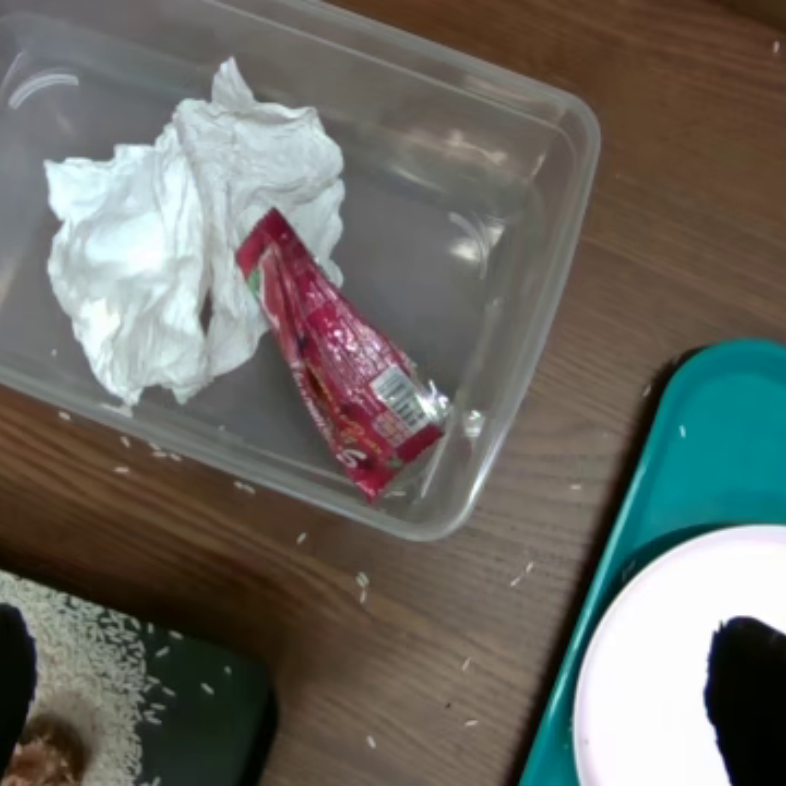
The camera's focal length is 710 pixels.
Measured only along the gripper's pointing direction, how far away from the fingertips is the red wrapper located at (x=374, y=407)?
235 mm
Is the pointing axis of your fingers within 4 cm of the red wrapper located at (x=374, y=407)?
no
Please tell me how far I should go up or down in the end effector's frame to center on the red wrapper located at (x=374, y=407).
down 84 mm
